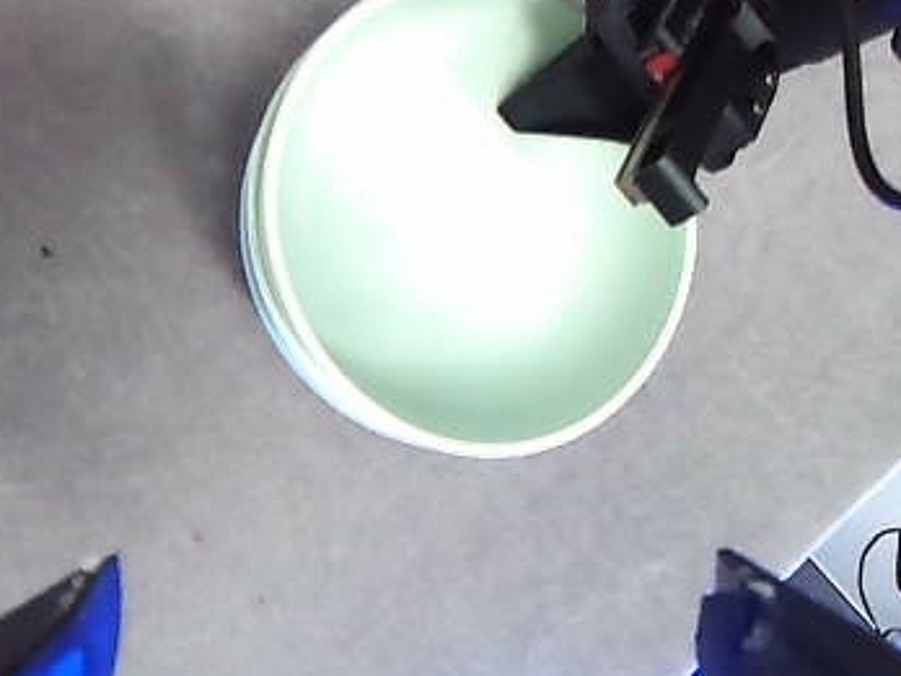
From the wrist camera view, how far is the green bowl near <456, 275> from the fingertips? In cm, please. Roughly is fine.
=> It's 27 cm.
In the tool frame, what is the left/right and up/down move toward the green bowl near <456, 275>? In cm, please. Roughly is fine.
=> The gripper should go 1 cm to the right and 4 cm down.
